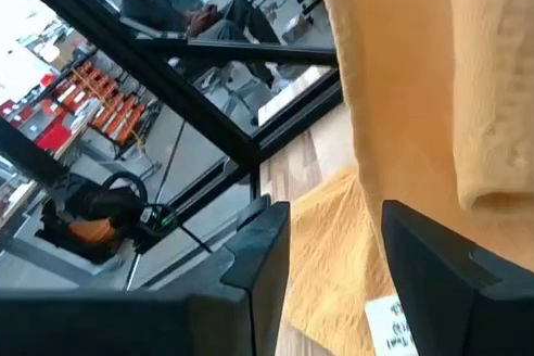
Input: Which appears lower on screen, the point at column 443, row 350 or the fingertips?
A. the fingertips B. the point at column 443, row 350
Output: B.
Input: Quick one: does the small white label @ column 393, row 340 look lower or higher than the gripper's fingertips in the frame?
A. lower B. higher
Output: A.
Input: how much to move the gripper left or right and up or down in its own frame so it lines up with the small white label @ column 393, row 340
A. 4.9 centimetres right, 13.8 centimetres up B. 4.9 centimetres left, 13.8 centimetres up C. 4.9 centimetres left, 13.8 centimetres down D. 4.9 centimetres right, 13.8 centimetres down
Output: D.
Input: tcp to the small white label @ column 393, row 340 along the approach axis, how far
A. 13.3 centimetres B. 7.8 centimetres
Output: B.
